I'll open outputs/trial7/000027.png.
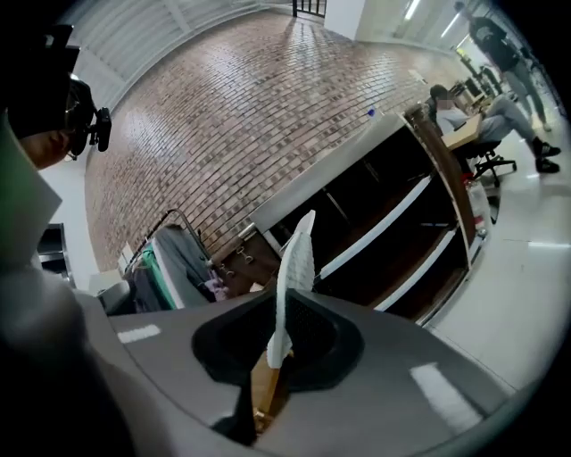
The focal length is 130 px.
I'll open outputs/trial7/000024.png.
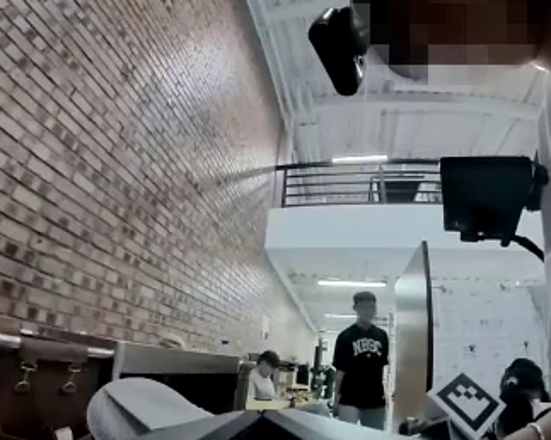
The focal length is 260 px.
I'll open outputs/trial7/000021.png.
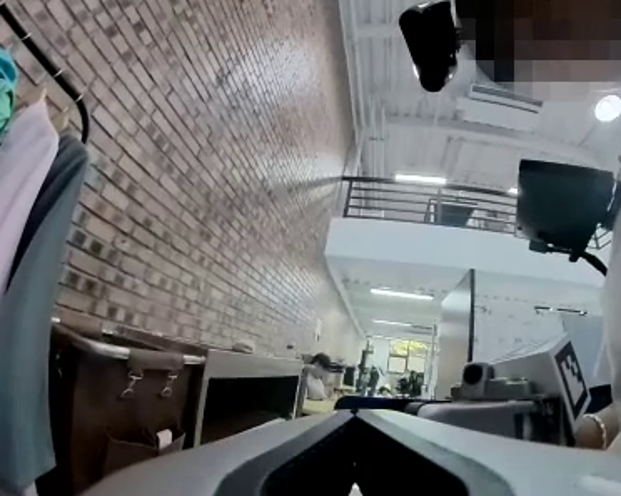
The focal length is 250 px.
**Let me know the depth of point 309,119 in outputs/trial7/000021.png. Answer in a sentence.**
The estimated depth of point 309,119 in outputs/trial7/000021.png from the camera is 2472 millimetres.

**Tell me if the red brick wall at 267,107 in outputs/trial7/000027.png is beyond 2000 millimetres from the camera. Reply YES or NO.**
NO

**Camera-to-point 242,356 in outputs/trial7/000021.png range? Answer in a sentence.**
Relative to the camera, point 242,356 in outputs/trial7/000021.png sits at a depth of 758 millimetres.

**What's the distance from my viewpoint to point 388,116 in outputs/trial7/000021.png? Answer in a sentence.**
Measured from the camera, point 388,116 in outputs/trial7/000021.png is 4633 millimetres away.

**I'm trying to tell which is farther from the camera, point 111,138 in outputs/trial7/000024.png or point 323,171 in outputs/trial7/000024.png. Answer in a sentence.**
Seen from the camera, of point 111,138 in outputs/trial7/000024.png and point 323,171 in outputs/trial7/000024.png the further one is point 323,171 in outputs/trial7/000024.png.

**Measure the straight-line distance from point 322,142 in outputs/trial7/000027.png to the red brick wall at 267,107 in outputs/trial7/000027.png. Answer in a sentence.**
Going straight from point 322,142 in outputs/trial7/000027.png to the red brick wall at 267,107 in outputs/trial7/000027.png covers 547 millimetres.

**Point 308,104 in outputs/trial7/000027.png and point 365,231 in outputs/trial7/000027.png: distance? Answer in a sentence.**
The segment joining point 308,104 in outputs/trial7/000027.png and point 365,231 in outputs/trial7/000027.png has a length of 1082 millimetres.

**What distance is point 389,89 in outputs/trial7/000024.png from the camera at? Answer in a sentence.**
Point 389,89 in outputs/trial7/000024.png has a depth from the camera of 4578 millimetres.

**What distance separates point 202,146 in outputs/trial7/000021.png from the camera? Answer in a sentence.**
The camera's distance to point 202,146 in outputs/trial7/000021.png comes out to 1174 millimetres.

